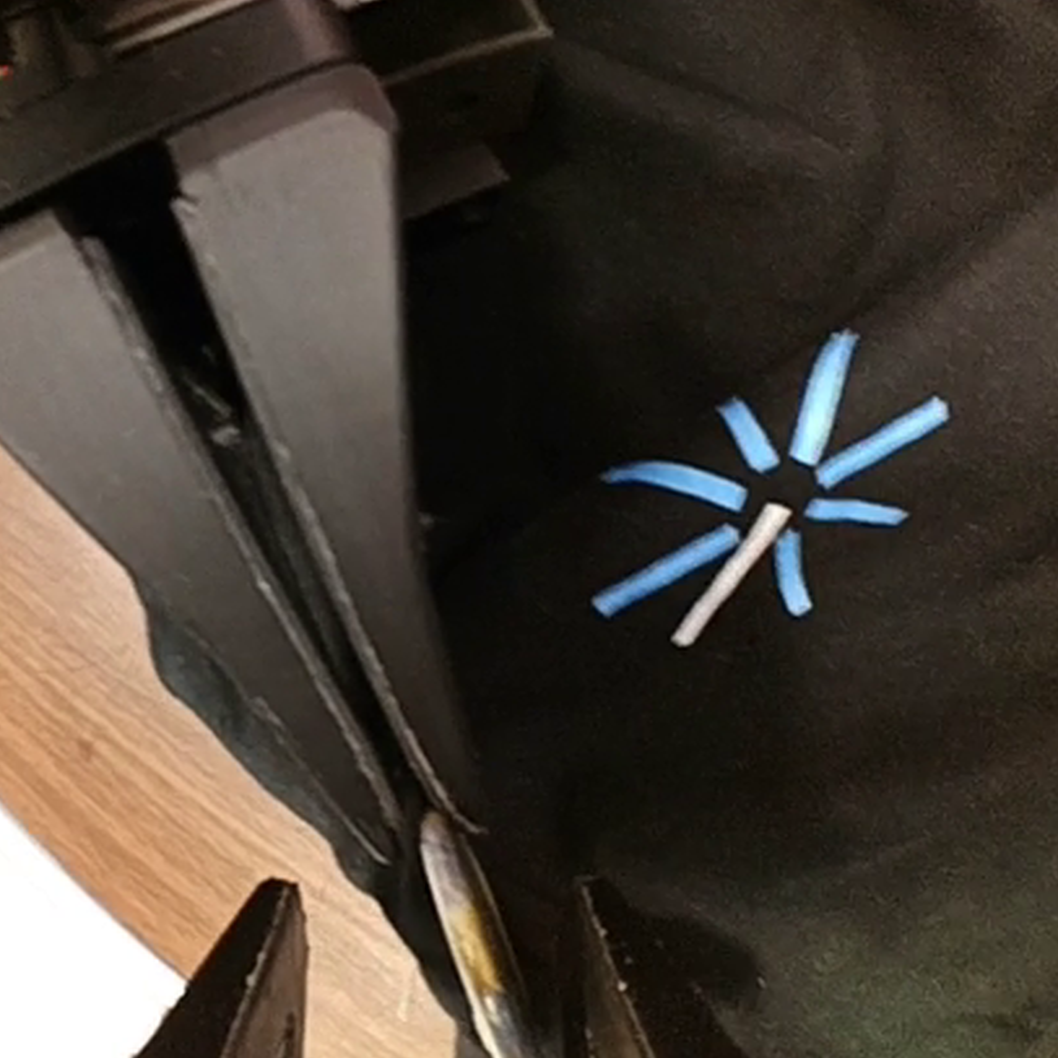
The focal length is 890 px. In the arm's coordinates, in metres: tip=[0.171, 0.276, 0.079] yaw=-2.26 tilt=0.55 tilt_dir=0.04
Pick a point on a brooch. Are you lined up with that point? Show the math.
Brooch: at (469, 955)
Where the gripper would land: (560, 758)
Error right in the image ≈ 0.007 m, ignoring height (the point only appears left of the landing spot because of the viewpoint)
Error up in the image ≈ 0.002 m
Image right, in the arm's axes = (cos(yaw), sin(yaw)) = (cos(-2.26), sin(-2.26)) = (-0.636, -0.772)
Image up, in the arm's axes = (-sin(yaw), cos(yaw)) = (0.772, -0.636)
Move = error right * image right + error up * image up = 0.007 * (-0.636, -0.772) + 0.002 * (0.772, -0.636) = (-0.003, -0.007) m
New position = tip + move = (0.171, 0.276) + (-0.003, -0.007) = (0.168, 0.269) m
Length of the move = sqrt((-0.003)^2 + (-0.007)^2) = 0.008 m
Lined up (within 0.02 m)? 0.008 < 0.02, so yes
